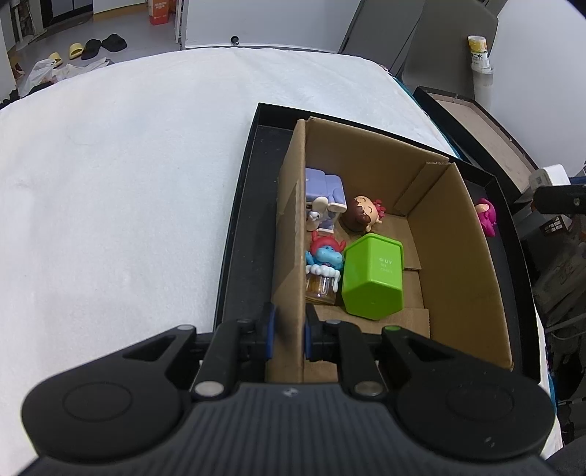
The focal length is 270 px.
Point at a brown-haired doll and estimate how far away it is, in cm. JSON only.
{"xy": [362, 214], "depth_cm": 25.1}
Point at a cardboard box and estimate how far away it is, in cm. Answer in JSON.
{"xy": [458, 256], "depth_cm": 20.6}
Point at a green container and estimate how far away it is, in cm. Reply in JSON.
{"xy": [374, 274], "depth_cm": 19.3}
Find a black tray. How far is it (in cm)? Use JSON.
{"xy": [248, 233], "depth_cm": 25.9}
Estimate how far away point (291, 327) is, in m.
0.126
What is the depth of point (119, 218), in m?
0.234
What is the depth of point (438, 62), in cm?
59.9
